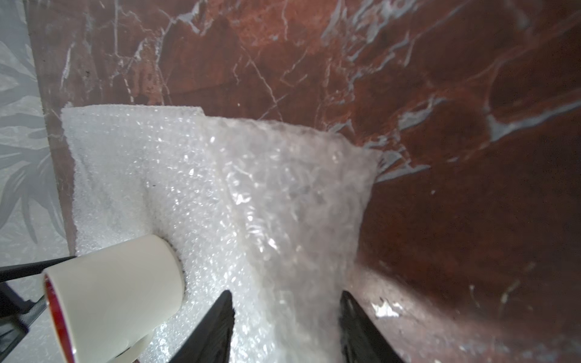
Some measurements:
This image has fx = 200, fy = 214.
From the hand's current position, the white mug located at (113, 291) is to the left.
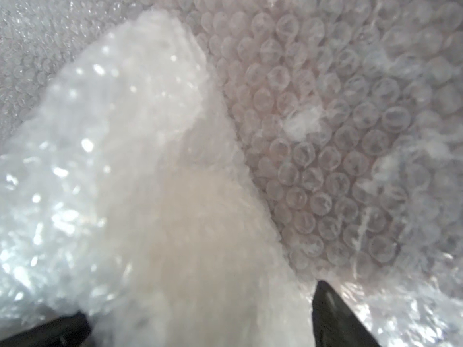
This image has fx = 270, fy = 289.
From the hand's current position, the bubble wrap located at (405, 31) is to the right.
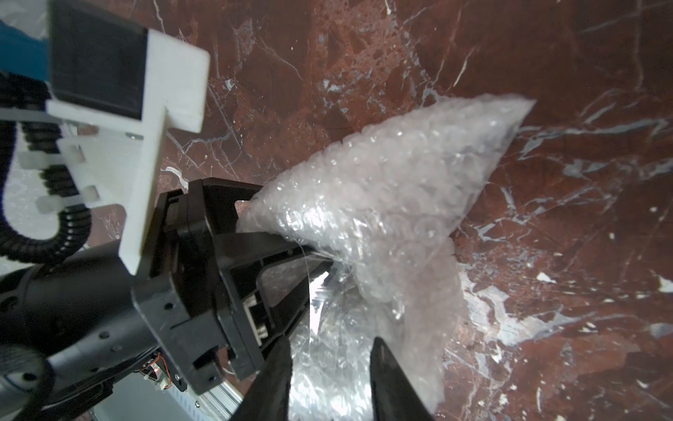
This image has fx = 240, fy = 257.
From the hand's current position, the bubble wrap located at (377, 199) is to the right.
